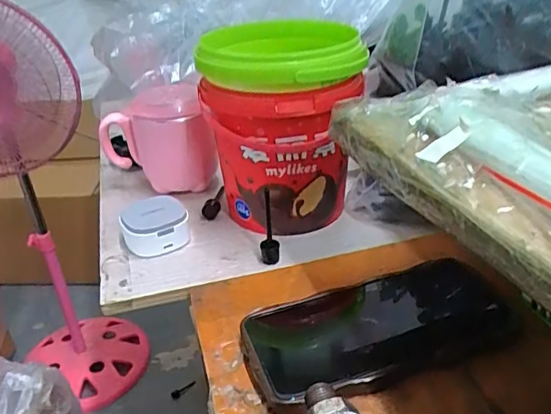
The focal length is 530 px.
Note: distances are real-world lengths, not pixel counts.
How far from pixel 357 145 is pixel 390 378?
13.3cm

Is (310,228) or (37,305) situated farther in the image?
(37,305)

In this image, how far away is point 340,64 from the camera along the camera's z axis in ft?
1.246

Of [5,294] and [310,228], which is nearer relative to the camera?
[310,228]

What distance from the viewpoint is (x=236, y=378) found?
317 millimetres

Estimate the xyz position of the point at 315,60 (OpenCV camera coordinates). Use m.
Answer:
(0.028, -0.103, 0.373)

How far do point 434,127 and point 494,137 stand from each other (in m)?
0.035

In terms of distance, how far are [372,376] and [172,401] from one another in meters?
0.993

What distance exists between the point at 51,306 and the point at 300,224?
4.218 ft

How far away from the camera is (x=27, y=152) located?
3.004 ft

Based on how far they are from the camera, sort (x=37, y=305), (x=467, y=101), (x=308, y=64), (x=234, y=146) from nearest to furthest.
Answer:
(x=467, y=101) → (x=308, y=64) → (x=234, y=146) → (x=37, y=305)

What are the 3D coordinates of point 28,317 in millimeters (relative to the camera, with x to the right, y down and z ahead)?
(-678, 304, 1462)

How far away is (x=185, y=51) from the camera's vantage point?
581 mm

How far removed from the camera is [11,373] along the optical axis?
65.0 centimetres

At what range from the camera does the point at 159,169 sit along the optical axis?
1.793 feet

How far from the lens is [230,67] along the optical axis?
39.3cm

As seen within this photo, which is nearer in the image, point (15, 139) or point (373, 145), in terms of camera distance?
point (373, 145)

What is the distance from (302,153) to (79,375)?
40.70 inches

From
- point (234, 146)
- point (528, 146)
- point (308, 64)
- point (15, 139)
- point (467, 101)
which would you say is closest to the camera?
point (528, 146)

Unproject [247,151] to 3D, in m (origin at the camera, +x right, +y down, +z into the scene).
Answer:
(-0.022, -0.043, 0.412)

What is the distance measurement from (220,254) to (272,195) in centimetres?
6.4

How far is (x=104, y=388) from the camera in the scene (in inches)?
48.25

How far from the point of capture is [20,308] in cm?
149.8
